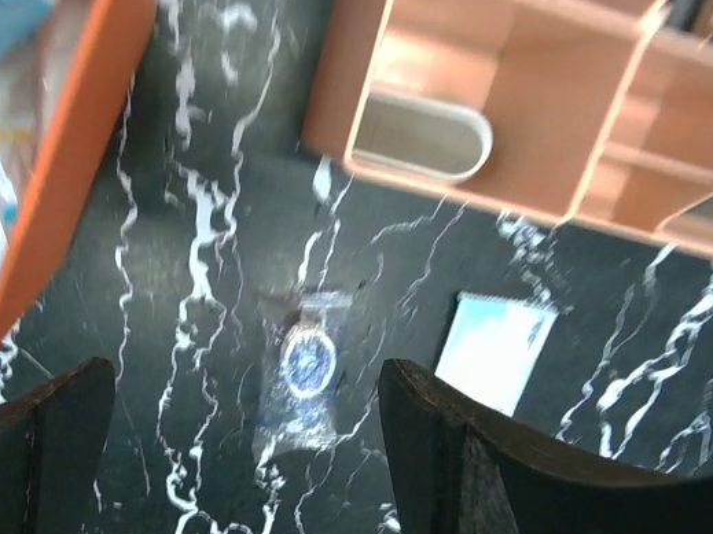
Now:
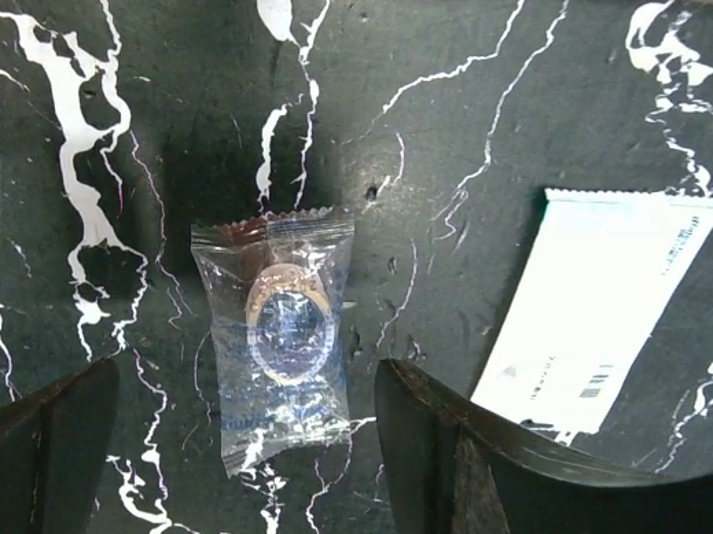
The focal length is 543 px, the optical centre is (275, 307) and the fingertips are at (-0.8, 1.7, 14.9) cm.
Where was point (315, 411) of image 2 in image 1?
[315, 422]
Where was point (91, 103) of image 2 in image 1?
[216, 218]
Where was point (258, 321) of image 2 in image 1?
[290, 352]
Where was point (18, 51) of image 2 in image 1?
[185, 188]
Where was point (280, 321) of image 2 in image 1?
[303, 353]
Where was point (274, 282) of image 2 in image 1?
[303, 328]
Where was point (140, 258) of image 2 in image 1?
[223, 309]
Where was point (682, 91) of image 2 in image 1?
[529, 246]
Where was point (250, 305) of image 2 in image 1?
[286, 341]
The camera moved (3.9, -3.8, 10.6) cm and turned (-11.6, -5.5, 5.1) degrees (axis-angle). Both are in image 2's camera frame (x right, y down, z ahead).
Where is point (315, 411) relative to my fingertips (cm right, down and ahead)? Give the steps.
Match in image 1: (315, 422)
Lens distortion: small
Corrected for the turn = (315, 422) rotated by (11.6, 5.5, -5.1) degrees = (372, 305)
Parallax in y = 305 - 411 = -106 px
Pixels from centre = 305 - 307 = -2 px
Depth = (focal length * move down - pixels from centre * move ahead) / parallax = (543 * (-3.8) - (-2) * 10.6) / (-106) = (-2063.4 - (-21.2)) / (-106) = -2042.2 / (-106) = 19.3 cm
Right of the camera = (x - centre x) * depth / focal length = (315 - 275) * 19.3 / 543 = 1.4 cm
Down from the camera = (y - centre y) * depth / focal length = (411 - 307) * 19.3 / 543 = 3.7 cm
Offset = (right, down, depth) - fingertips = (1.4, 3.7, 19.3) - (-0.8, 1.7, 14.9) = (2.2, 2.0, 4.4) cm
Would closing now pinch that exact spot? no
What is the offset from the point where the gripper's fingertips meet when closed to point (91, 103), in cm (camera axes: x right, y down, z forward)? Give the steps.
Match in image 1: (216, 218)
Lens distortion: small
Corrected for the turn = (216, 218) rotated by (11.6, 5.5, -5.1) degrees = (254, 104)
Parallax in x = 254 - 91 = 163 px
Pixels from centre = 254 - 275 = -21 px
Depth = (focal length * move right - pixels from centre * move ahead) / parallax = (543 * 3.9 - (-21) * 10.6) / 163 = (2117.7 - (-222.6)) / 163 = 2340.3 / 163 = 14.4 cm
Right of the camera = (x - centre x) * depth / focal length = (91 - 275) * 14.4 / 543 = -4.9 cm
Down from the camera = (y - centre y) * depth / focal length = (103 - 307) * 14.4 / 543 = -5.4 cm
Offset = (right, down, depth) - fingertips = (-4.9, -5.4, 14.4) - (-0.8, 1.7, 14.9) = (-4.1, -7.1, -0.5) cm
Would closing now pinch that exact spot? no
